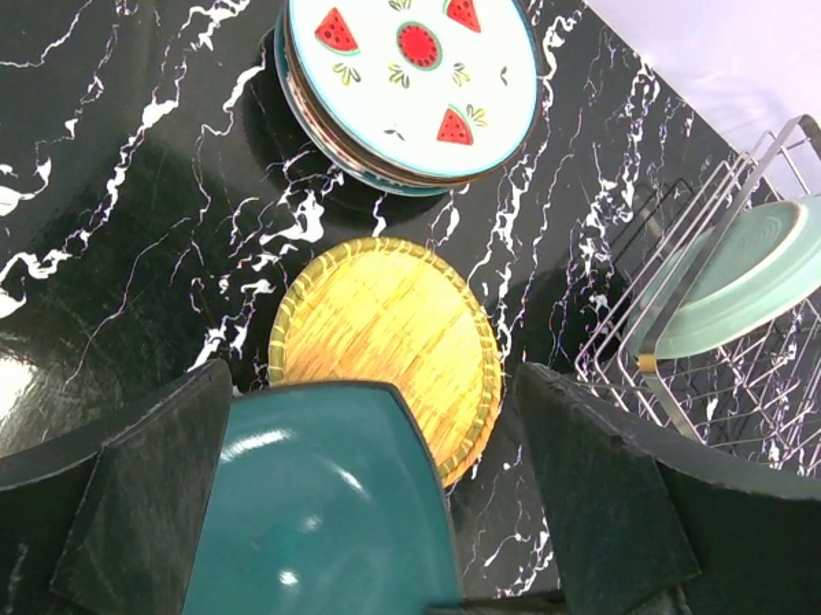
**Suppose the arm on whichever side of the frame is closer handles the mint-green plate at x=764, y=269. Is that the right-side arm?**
yes

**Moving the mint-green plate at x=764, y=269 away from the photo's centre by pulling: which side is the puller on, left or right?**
right

